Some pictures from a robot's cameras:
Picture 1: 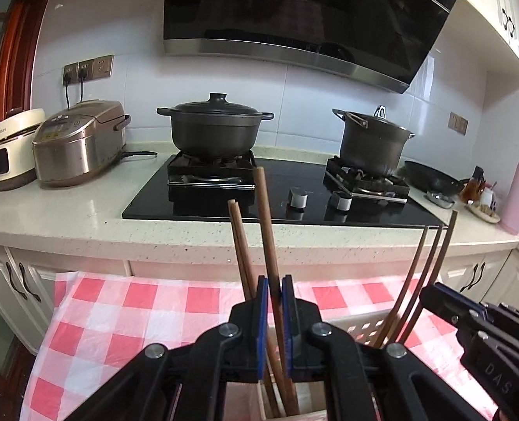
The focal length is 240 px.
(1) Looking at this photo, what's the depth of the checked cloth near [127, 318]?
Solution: 0.311 meters.
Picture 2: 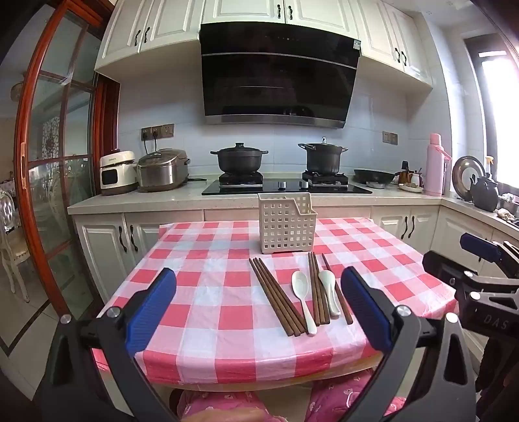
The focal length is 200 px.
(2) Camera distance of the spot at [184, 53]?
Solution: 0.851 meters.
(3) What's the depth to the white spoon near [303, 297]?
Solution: 0.345 meters.
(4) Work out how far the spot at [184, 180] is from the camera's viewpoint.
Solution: 1.084 meters.
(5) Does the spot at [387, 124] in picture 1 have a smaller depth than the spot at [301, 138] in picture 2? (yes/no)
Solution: Yes.
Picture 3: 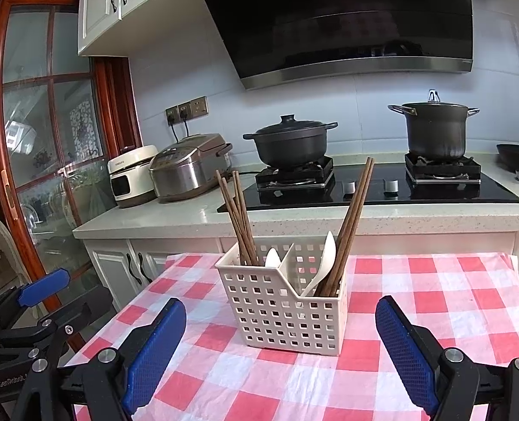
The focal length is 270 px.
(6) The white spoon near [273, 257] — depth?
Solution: 0.306 meters.
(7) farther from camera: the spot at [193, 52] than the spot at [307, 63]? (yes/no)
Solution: Yes.
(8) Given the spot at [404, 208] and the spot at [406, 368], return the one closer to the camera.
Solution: The spot at [406, 368].
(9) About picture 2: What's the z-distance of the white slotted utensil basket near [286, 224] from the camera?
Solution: 0.499 meters.
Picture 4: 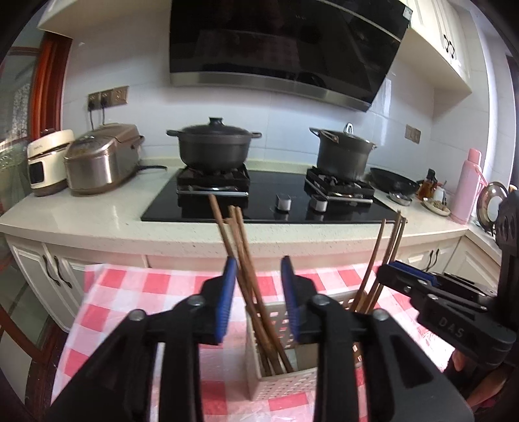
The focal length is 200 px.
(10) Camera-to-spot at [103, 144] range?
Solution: 0.448 meters.
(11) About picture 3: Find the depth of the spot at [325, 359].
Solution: 0.304 meters.
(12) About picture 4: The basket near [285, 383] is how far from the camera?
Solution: 0.139 meters.
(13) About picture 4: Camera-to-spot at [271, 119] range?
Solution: 0.840 meters.
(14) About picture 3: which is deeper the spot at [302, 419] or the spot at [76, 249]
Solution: The spot at [76, 249].
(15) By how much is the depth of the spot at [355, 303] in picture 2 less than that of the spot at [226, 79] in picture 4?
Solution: 0.559 meters.
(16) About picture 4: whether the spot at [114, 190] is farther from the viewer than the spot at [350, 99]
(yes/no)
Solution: No.
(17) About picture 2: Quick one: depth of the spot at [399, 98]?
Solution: 1.199 meters.
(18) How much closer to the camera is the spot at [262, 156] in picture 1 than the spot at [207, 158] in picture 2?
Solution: 0.371 meters.
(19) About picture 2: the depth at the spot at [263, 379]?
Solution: 0.220 meters.
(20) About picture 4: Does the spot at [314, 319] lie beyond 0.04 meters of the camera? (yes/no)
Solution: Yes.
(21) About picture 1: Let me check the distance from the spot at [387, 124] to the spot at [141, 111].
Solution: 0.830 meters.
